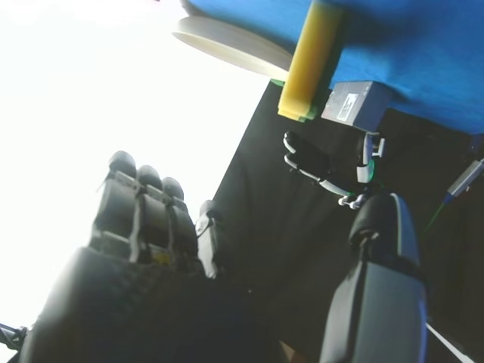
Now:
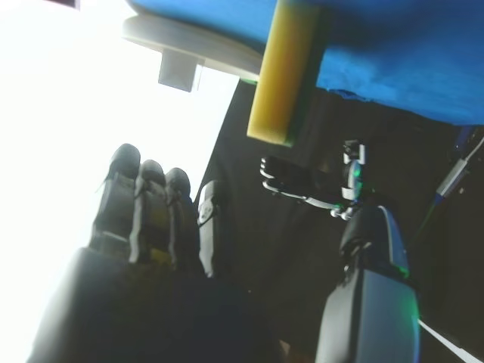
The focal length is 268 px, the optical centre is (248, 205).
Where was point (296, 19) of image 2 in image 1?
[324, 17]
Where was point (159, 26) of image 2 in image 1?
[210, 26]
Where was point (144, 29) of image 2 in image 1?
[198, 28]
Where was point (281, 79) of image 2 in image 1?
[309, 63]
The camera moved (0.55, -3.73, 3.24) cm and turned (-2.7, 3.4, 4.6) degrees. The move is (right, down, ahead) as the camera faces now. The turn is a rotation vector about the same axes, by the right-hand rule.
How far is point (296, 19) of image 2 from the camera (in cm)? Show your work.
Match in image 1: (324, 17)
Lens distortion: too large to triangulate
Estimated depth ≈ 11.1 cm
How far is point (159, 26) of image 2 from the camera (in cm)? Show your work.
Match in image 1: (210, 26)
Lens distortion: too large to triangulate
Estimated depth ≈ 19.0 cm
